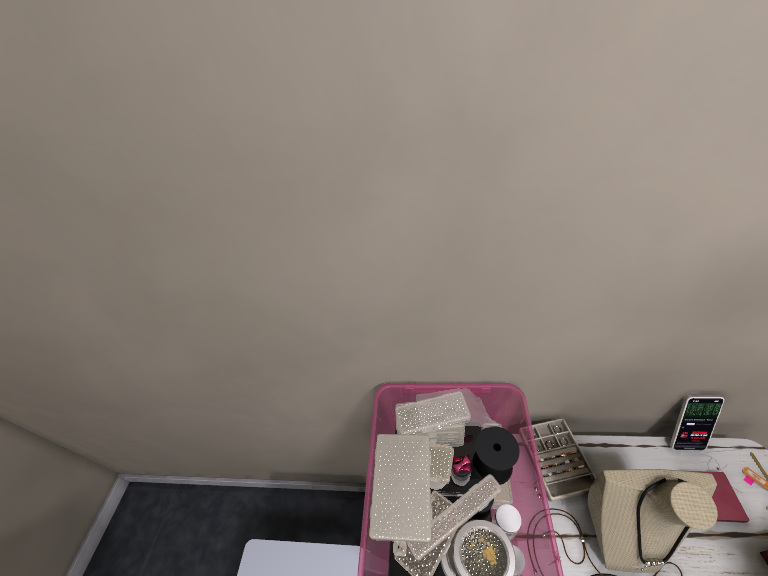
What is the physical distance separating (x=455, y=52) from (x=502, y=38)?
44 millimetres

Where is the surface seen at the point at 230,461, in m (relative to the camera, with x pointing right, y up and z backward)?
(-0.585, -0.662, -1.366)

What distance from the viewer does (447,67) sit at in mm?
356

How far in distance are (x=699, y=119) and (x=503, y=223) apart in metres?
0.220

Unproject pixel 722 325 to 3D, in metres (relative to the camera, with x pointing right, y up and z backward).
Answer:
(0.573, -0.064, -0.607)

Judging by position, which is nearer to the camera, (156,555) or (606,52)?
(606,52)

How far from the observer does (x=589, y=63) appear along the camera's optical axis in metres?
0.345

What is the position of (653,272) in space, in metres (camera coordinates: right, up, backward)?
(0.400, 0.023, -0.531)

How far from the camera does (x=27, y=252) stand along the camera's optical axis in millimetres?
594

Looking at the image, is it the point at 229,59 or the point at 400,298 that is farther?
the point at 400,298

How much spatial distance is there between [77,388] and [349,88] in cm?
110.9

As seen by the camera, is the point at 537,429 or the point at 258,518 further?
the point at 258,518

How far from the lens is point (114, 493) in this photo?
5.143 ft

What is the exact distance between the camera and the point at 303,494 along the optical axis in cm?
151.8

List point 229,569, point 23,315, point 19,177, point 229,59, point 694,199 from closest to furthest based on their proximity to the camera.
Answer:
point 229,59 → point 694,199 → point 19,177 → point 23,315 → point 229,569

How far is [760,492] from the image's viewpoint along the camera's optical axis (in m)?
0.760

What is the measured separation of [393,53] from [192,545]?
1.844m

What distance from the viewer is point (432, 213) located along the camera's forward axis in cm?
48.3

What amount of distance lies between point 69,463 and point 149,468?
0.275m

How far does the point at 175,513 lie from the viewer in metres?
1.531

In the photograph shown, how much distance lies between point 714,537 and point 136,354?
128.2cm

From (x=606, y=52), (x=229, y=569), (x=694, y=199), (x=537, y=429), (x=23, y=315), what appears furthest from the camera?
(x=229, y=569)

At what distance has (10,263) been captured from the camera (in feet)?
2.025
